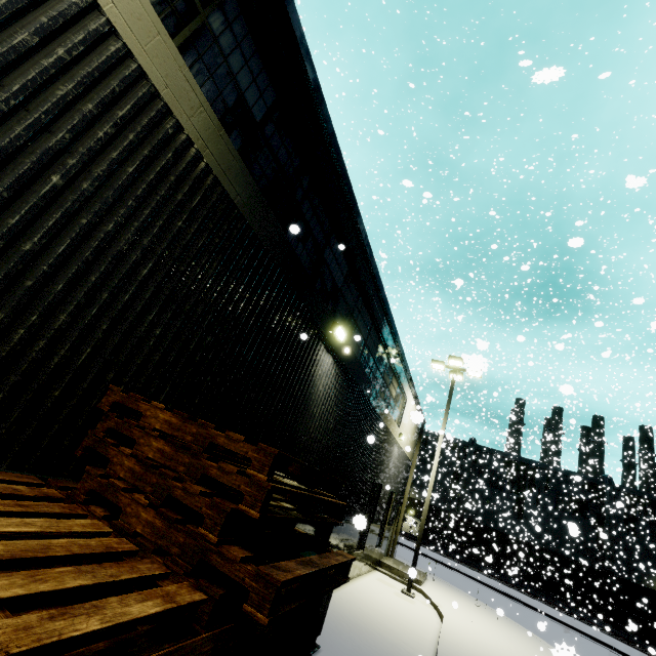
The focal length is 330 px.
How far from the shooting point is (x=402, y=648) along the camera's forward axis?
301 inches

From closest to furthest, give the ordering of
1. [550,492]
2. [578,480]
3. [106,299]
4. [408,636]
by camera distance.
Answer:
[106,299], [408,636], [578,480], [550,492]

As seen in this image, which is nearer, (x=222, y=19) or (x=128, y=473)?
(x=128, y=473)

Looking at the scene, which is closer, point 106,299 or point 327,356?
point 106,299

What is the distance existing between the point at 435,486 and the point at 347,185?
55299 mm

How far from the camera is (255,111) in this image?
179 inches

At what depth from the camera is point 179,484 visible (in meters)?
2.42

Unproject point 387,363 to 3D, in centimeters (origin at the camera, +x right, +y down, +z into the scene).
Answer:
(225, 133, 1230)

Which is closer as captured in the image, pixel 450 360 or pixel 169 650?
pixel 169 650

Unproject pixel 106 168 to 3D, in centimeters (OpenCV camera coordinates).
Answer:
(-195, -140, 288)

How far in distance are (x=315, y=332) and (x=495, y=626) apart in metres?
14.7

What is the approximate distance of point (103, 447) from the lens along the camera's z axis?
2.91 m

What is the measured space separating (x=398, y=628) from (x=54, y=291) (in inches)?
439

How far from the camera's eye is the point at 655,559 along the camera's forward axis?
40.1 metres

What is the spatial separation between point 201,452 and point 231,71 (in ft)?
14.6

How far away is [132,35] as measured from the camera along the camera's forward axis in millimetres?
2914

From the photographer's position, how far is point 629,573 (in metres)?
40.2

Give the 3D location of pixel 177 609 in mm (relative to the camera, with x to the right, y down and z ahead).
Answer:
(-768, 1439, 1678)

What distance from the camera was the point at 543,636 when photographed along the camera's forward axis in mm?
16219

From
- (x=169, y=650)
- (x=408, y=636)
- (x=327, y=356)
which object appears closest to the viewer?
(x=169, y=650)

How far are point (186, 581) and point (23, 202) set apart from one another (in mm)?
2906

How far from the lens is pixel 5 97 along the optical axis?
2.27 meters

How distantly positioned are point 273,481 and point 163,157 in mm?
3254
